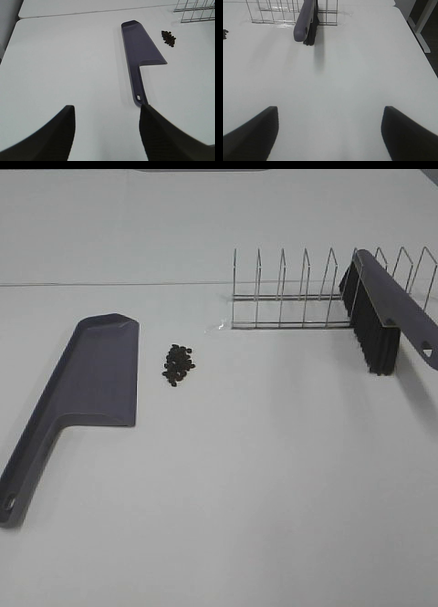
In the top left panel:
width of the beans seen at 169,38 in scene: 3.8 cm.
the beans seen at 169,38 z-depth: 54.3 cm.
